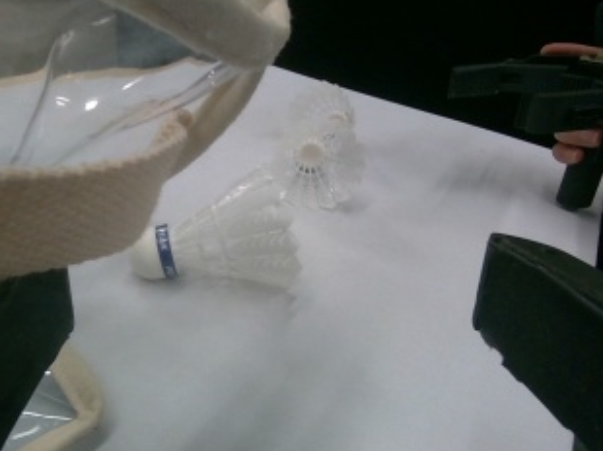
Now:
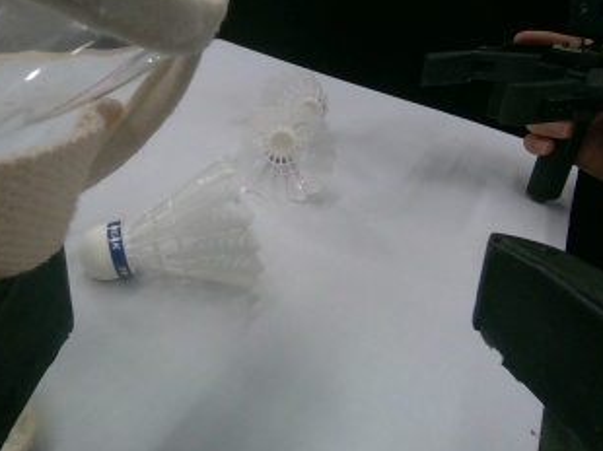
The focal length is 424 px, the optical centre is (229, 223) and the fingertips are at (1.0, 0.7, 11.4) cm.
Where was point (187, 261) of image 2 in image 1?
[229, 262]
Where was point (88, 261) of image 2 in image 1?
[137, 261]
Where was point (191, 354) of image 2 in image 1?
[234, 347]
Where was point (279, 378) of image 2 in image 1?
[316, 370]
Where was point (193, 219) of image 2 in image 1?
[236, 221]
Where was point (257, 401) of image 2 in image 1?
[296, 390]
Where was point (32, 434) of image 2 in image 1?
[98, 411]
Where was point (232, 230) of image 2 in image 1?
[273, 231]
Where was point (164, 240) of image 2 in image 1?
[208, 241]
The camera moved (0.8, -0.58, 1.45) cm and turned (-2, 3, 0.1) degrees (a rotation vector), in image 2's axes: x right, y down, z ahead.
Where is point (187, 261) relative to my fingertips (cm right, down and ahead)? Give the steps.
Match in image 1: (229, 262)
Lens distortion: small
Corrected for the turn = (229, 262) rotated by (2, -3, -0.1) degrees = (207, 247)
Shift in x = 207 - 187 = 20 px
Pixels from centre = 207 - 229 = -22 px
Depth = (focal length * move right - pixels from centre * move ahead) / shift = (424 * 0.8 - (-22) * 1.45) / 20 = (339.2 - (-31.9)) / 20 = 371.1 / 20 = 18.6 cm
Right of the camera = (x - centre x) * depth / focal length = (187 - 229) * 18.6 / 424 = -1.8 cm
Down from the camera = (y - centre y) * depth / focal length = (261 - 223) * 18.6 / 424 = 1.7 cm
From the fingertips = (right, down, depth) - fingertips = (-1.8, 1.7, 18.6) - (1.0, 0.7, 11.4) = (-2.8, 1.0, 7.2) cm
Is that point where the fingertips would close? no
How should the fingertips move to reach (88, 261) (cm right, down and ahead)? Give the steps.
Match in image 1: (137, 261)
Lens distortion: small
Corrected for the turn = (137, 261) rotated by (2, -3, -0.1) degrees = (114, 247)
Shift in x = 114 - 88 = 26 px
Pixels from centre = 114 - 229 = -115 px
Depth = (focal length * move right - pixels from centre * move ahead) / shift = (424 * 0.8 - (-115) * 1.45) / 26 = (339.2 - (-166.75)) / 26 = 505.95 / 26 = 19.5 cm
Right of the camera = (x - centre x) * depth / focal length = (88 - 229) * 19.5 / 424 = -6.5 cm
Down from the camera = (y - centre y) * depth / focal length = (261 - 223) * 19.5 / 424 = 1.7 cm
From the fingertips = (right, down, depth) - fingertips = (-6.5, 1.7, 19.5) - (1.0, 0.7, 11.4) = (-7.5, 1.0, 8.1) cm
Is that point where the fingertips would close? no
